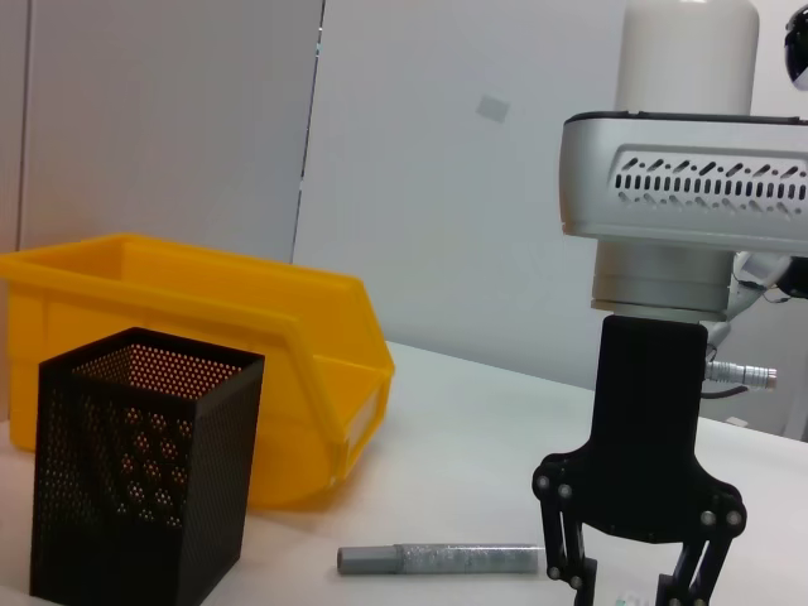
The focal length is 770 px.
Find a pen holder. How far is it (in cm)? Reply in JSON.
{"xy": [139, 480], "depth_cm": 32.5}
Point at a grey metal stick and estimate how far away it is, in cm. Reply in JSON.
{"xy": [441, 558], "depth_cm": 41.6}
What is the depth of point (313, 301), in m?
0.545
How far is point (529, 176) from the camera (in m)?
0.809
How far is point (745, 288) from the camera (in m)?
1.783
